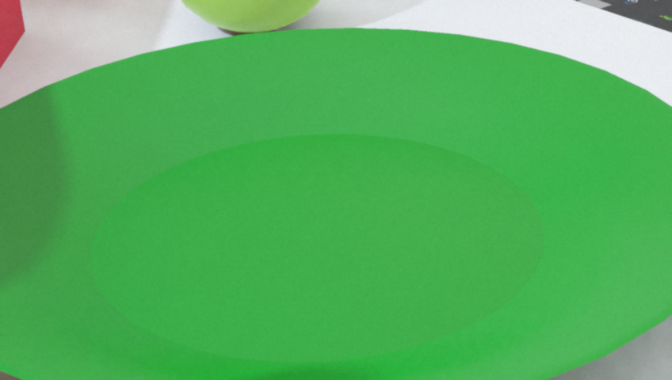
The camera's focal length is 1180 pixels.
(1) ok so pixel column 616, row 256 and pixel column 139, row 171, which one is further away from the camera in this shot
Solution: pixel column 139, row 171
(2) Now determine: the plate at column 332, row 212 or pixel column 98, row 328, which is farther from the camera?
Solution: the plate at column 332, row 212
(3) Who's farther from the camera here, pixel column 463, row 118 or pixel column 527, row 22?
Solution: pixel column 527, row 22
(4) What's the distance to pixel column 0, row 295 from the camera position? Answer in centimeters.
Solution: approximately 30.1 centimetres
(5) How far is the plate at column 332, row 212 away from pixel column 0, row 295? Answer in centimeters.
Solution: approximately 10.2 centimetres
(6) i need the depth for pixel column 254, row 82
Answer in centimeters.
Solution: approximately 42.2 centimetres
